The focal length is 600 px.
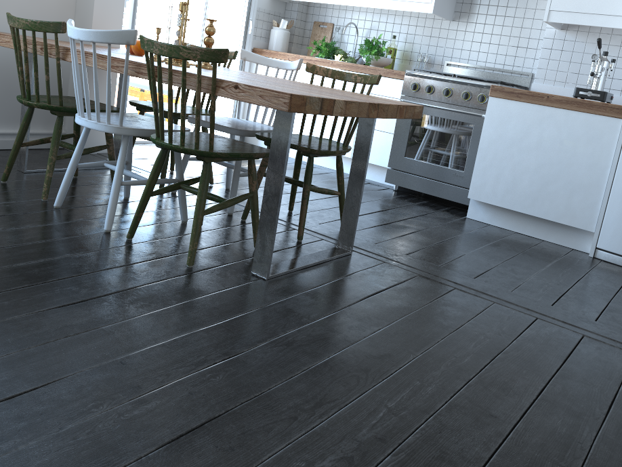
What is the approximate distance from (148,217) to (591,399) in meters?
1.96

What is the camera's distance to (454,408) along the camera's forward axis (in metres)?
1.63

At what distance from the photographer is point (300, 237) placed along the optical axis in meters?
2.83

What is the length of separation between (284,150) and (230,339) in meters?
0.73

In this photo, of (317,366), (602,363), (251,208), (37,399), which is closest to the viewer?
(37,399)

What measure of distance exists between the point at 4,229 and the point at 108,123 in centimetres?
57

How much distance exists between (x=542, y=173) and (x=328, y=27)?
8.41 feet

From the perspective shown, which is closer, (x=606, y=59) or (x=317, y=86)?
(x=317, y=86)

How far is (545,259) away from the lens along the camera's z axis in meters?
3.23

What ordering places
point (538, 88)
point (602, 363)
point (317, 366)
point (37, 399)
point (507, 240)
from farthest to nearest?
point (538, 88) → point (507, 240) → point (602, 363) → point (317, 366) → point (37, 399)

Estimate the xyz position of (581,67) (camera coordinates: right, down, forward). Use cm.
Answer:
(185, -113, 396)

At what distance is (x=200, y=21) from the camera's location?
16.8 ft

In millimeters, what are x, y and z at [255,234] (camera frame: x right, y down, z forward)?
(-238, 1, 2585)

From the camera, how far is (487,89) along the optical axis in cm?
385

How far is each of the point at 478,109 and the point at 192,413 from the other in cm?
313

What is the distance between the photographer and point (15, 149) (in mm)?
2937

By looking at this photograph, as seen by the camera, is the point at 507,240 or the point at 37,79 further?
the point at 507,240

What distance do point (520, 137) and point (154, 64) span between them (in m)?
2.29

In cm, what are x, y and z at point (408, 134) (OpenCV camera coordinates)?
(70, -71, 424)

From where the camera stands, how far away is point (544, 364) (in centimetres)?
197

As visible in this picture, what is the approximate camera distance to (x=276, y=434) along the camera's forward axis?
55.0 inches

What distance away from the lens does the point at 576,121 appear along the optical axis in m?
3.40

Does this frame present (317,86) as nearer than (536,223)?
Yes
